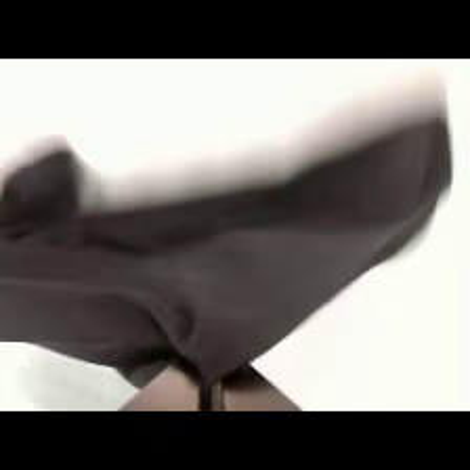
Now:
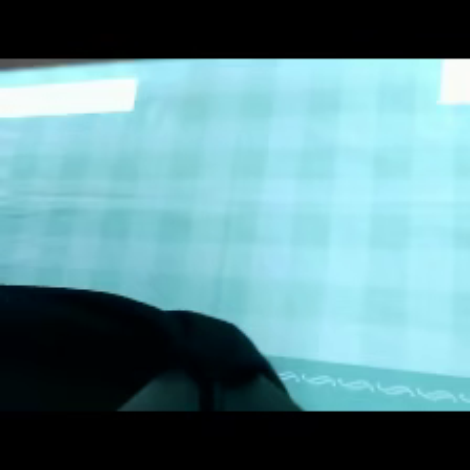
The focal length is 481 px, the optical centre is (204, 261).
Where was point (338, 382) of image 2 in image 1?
out of view
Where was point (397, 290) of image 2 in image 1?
out of view
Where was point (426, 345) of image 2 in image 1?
out of view
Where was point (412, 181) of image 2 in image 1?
out of view
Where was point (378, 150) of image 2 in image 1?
out of view
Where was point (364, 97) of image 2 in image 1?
out of view
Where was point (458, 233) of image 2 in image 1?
out of view
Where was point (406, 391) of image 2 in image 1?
out of view
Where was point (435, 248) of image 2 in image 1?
out of view
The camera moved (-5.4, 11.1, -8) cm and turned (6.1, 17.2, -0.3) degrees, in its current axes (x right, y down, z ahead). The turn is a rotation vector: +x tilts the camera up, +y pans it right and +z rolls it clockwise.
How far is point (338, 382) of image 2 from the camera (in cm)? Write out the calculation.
Same point in image 1: out of view, so can't triangulate
Estimated depth ≈ 47.2 cm
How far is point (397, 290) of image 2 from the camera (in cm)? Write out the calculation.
Same point in image 1: out of view, so can't triangulate
Estimated depth ≈ 48.0 cm
